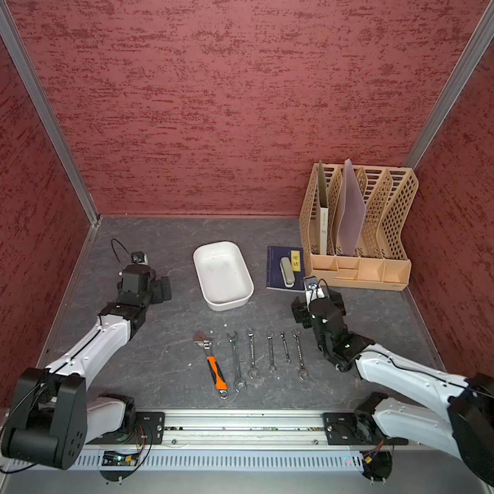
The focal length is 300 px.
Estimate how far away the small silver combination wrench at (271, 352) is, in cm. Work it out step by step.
Physical size ≈ 10.3 cm
Endpoints: (270, 333), (272, 370)
Apparent size = √((272 − 270)² + (370 − 333)²) = 37 px
Distance = focal length × physical size ÷ apparent size = 300 × 10.3 ÷ 37 = 83.5 cm
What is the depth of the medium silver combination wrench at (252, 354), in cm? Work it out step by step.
Physical size ≈ 13.6 cm
Endpoints: (251, 330), (254, 378)
Apparent size = √((254 − 251)² + (378 − 330)²) = 48 px
Distance = focal length × physical size ÷ apparent size = 300 × 13.6 ÷ 48 = 85.0 cm
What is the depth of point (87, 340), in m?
0.52
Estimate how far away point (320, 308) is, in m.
0.67
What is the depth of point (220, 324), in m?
0.94
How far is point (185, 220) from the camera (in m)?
1.23
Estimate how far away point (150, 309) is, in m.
0.97
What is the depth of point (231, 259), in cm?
109.0
